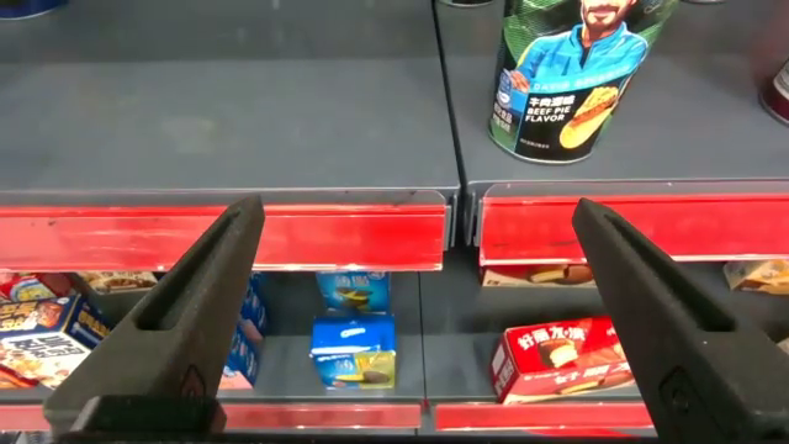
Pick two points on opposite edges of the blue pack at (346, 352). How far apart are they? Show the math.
Physical span ≈ 9.6 cm
Edge pixels: (311, 352), (395, 352)
Apparent span = 395 - 311 = 84 px
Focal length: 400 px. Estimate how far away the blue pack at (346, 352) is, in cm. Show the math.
Distance = focal length · physical span / apparent span = 400 · 9.6 / 84 = 45.7 cm
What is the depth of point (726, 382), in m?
0.067
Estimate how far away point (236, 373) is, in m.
0.507
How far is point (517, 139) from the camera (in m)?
0.230
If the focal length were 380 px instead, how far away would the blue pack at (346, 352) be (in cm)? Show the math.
Distance = focal length · physical span / apparent span = 380 · 9.6 / 84 = 43.4 cm
